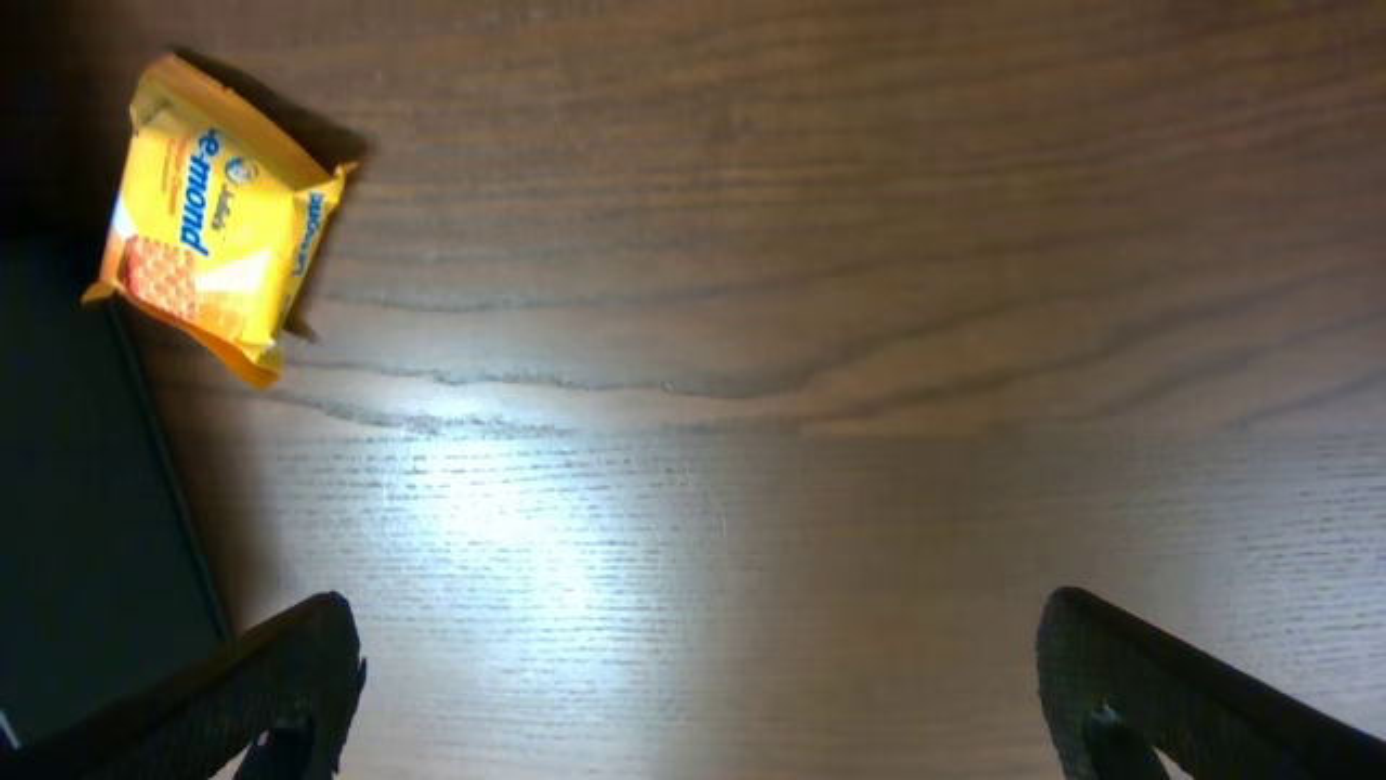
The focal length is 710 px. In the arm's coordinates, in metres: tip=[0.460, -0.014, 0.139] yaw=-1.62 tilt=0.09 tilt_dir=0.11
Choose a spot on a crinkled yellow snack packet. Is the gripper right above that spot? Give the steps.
Crinkled yellow snack packet: pixel (228, 198)
Spot straight below the gripper: (695, 343)
Error right in the image ~ -0.133 m
Error up in the image ~ 0.049 m
Image right, in the arm's axes = (cos(yaw), sin(yaw)) = (cos(-1.62), sin(-1.62)) = (-0.049, -0.999)
Image up, in the arm's axes = (-sin(yaw), cos(yaw)) = (0.999, -0.049)
Move = error right * image right + error up * image up = -0.133 * (-0.049, -0.999) + 0.049 * (0.999, -0.049) = (0.055, 0.130) m
Target = tip + move = (0.460, -0.014) + (0.055, 0.130) = (0.515, 0.116) m
Distance to move = sqrt(0.055**2 + 0.130**2) = 0.141 m
Lined up (within 0.02 m)? 0.141 >= 0.02, so no
